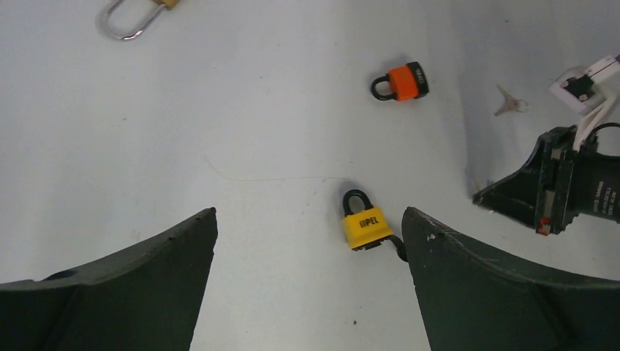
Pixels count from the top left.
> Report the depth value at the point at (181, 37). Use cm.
37.2 cm
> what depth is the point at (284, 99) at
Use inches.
15.0 in
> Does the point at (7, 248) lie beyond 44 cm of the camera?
no
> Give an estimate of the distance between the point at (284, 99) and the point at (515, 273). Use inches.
13.4 in
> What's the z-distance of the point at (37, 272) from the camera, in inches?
11.6 in
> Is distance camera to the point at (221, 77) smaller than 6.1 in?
no
